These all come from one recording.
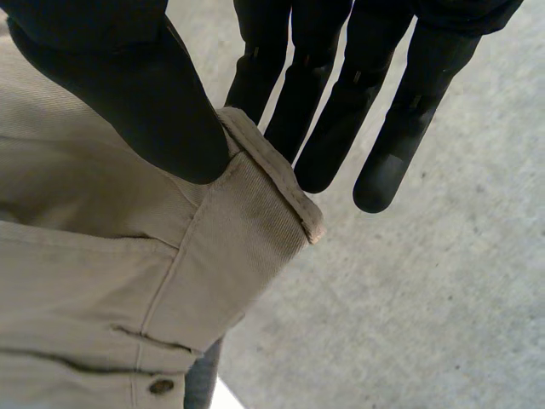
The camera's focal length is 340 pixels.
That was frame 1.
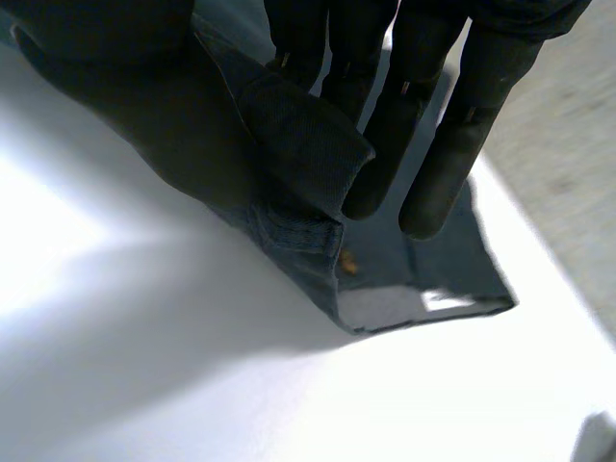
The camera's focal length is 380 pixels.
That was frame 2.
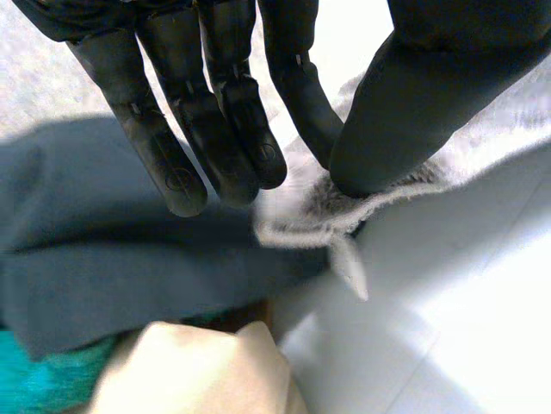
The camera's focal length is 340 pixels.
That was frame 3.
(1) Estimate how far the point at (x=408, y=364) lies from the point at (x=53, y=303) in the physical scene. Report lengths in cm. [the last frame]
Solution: The distance is about 18.8 cm.
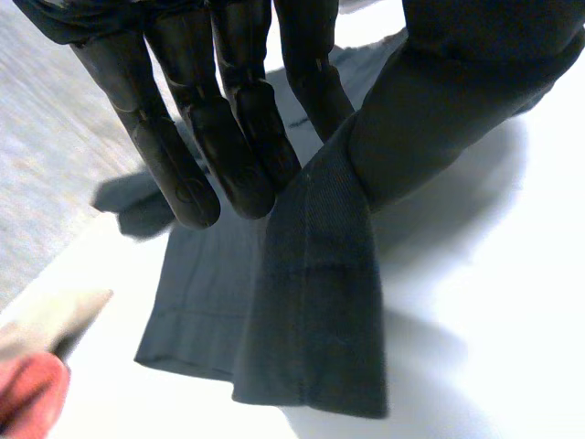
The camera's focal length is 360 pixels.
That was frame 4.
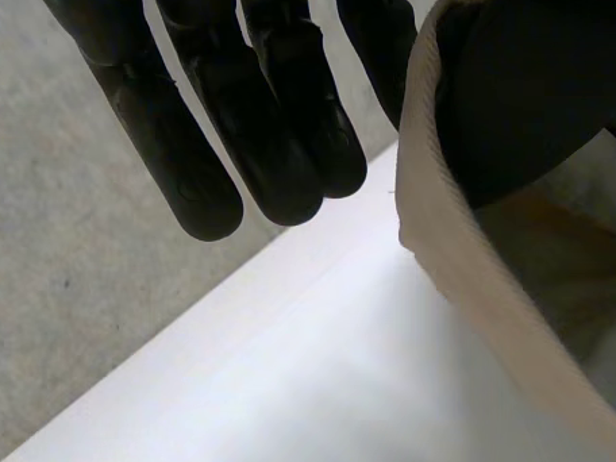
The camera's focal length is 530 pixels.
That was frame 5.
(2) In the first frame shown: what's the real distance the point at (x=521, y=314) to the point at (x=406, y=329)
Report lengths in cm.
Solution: Approximately 21.4 cm.
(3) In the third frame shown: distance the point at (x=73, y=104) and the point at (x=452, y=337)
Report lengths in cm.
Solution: 60.8 cm or so.
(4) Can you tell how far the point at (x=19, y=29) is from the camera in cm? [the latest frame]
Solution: 51.6 cm from the camera.
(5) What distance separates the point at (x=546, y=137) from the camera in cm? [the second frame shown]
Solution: 59.0 cm or so.
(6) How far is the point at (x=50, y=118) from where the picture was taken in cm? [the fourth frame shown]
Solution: Estimated at 61.6 cm.
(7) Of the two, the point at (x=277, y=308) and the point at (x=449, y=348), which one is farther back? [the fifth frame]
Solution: The point at (x=277, y=308) is the farther one.
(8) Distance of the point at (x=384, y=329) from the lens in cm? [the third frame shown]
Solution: I'd estimate 19.3 cm.
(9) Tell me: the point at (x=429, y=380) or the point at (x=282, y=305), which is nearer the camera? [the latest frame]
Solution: the point at (x=429, y=380)
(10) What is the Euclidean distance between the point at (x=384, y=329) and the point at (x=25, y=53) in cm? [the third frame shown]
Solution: Best guess: 62.1 cm.
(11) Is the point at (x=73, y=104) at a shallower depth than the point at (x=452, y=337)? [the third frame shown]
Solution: No.
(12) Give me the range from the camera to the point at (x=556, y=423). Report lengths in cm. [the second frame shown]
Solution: Around 35.0 cm.
